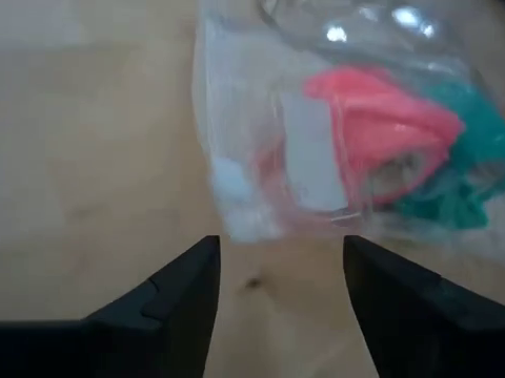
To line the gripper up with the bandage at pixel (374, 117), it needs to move 0.043m to the right.
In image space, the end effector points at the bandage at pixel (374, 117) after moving up.
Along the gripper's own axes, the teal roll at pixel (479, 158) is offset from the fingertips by 0.089m to the right, 0.019m up and 0.046m forward.
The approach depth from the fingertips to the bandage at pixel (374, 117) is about 0.052m.
